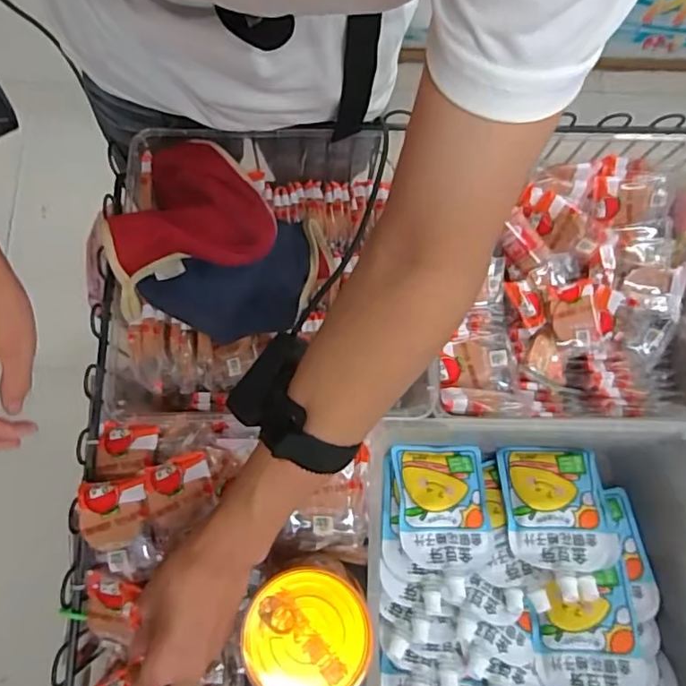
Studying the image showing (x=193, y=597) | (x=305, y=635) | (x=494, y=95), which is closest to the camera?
(x=494, y=95)

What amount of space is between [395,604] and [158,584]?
25.3 centimetres

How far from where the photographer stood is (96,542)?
0.450 meters

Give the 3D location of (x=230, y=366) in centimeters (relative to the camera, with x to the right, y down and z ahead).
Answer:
(-11.6, 2.4, 56.4)

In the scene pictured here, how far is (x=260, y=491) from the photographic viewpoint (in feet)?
1.163

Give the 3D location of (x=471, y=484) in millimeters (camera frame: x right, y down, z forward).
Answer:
(135, 150, 596)

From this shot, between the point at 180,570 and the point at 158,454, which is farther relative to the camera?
the point at 158,454

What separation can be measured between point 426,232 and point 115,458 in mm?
360

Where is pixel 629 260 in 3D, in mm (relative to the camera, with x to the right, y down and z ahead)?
(316, -92, 620)

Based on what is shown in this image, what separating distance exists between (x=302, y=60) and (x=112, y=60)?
0.536ft

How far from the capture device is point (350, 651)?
420 mm

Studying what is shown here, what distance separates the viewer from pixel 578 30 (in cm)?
20.4

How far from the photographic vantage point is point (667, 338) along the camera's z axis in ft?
1.966

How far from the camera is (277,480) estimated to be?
35.7 centimetres

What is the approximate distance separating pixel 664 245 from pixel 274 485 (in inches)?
20.47

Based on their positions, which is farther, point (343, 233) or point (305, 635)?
point (343, 233)

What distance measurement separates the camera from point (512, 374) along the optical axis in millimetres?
575

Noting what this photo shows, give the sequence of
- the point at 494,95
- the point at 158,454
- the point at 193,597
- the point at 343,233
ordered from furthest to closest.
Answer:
the point at 343,233 → the point at 158,454 → the point at 193,597 → the point at 494,95

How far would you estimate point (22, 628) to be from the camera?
1.276 m

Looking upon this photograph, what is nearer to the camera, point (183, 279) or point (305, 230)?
point (183, 279)

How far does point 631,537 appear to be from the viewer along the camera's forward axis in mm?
575

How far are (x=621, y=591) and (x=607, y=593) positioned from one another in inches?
0.49

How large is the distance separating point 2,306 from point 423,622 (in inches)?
17.78
